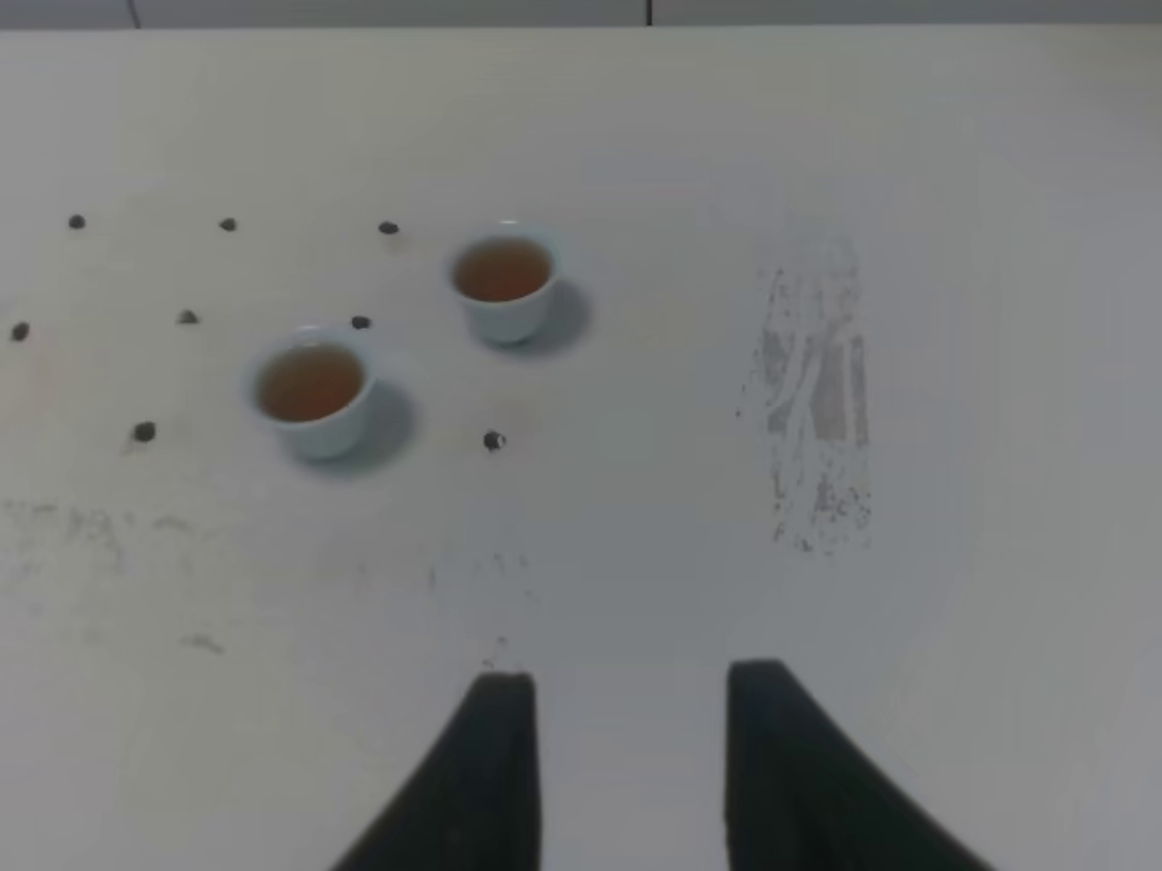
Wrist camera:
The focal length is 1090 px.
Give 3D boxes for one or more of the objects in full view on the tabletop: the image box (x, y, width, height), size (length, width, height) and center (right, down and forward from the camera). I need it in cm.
1. white cup: [245, 327, 131, 134]; [4.8, 3.7, 3.2]; [-10.8, -0.5, 46.9] cm
2. white cup: [445, 221, 114, 124]; [4.8, 4.5, 4.4]; [-3.4, -6.5, 50.7] cm

